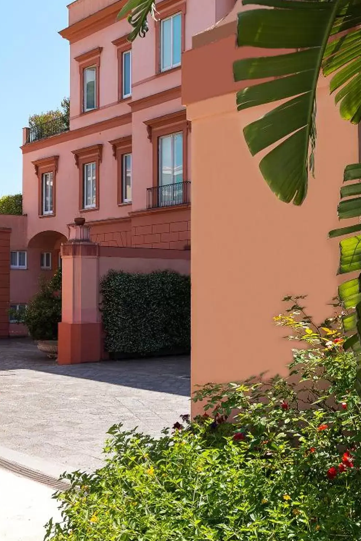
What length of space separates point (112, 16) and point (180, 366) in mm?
12970

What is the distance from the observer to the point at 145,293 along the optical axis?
18.2m

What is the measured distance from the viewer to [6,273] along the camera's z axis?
25920 millimetres

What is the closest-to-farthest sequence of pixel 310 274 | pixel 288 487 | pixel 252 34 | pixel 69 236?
pixel 252 34, pixel 288 487, pixel 310 274, pixel 69 236

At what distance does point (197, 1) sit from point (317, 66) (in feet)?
64.9

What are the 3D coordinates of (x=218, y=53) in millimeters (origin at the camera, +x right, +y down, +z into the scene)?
(242, -1406, 4687)

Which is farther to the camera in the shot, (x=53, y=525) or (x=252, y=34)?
(x=53, y=525)

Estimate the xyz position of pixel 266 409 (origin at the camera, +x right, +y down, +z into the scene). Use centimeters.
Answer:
(48, 78, 411)

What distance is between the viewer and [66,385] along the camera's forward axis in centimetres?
1299

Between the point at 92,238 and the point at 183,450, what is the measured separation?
2175 cm

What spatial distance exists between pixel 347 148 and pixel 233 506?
212 centimetres

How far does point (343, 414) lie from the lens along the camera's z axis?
347 centimetres

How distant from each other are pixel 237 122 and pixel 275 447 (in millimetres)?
2123

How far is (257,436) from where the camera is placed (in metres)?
3.96

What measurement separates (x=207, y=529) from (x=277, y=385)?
1465 mm

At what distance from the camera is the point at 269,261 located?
4467 millimetres

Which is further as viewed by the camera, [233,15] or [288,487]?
[233,15]

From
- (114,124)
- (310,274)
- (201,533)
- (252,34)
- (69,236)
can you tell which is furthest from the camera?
(114,124)

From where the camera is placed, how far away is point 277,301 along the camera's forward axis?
14.5ft

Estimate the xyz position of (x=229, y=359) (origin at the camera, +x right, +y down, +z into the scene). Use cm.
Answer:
(32, 57, 469)

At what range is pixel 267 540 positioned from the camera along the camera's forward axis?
266cm

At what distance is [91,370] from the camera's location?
15641 mm

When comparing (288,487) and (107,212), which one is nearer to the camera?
(288,487)
